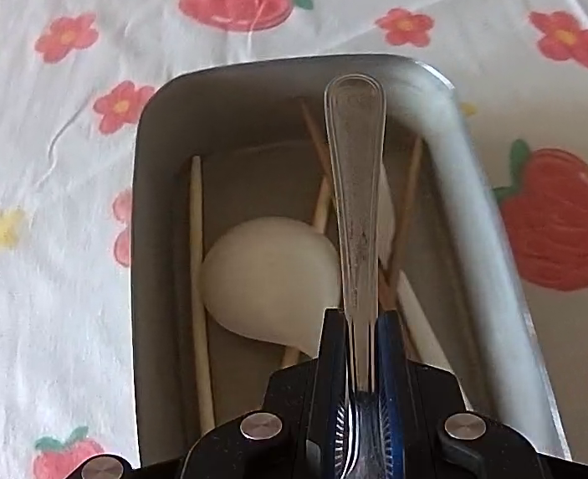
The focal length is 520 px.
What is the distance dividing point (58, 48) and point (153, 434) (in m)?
0.242

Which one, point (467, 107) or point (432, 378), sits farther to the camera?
point (467, 107)

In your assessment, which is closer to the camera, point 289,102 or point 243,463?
point 243,463

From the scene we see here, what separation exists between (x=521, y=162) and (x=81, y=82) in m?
0.242

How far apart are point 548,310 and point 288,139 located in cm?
13.9

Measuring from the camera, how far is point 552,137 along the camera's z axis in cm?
24.2

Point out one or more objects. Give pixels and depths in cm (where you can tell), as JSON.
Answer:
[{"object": "rectangular dull metal tray", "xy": [483, 214], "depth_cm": 17.0}, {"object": "white plastic spoon", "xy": [272, 281], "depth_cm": 18.7}, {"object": "shiny steel fork", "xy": [360, 232]}]

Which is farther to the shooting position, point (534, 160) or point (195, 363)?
point (534, 160)

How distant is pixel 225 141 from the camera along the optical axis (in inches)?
8.91

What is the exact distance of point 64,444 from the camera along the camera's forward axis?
183 millimetres

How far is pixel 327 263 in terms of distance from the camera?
191 mm

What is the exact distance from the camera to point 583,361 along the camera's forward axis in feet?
0.625

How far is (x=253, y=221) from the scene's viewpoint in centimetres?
20.2

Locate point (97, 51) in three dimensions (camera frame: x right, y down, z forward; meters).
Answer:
(-0.120, -0.108, 0.276)

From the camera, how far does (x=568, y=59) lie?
26.8 cm

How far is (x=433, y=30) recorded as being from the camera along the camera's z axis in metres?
0.277

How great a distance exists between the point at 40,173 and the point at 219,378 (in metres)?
0.140

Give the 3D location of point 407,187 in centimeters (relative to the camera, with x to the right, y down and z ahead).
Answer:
(4.9, -2.2, 21.9)
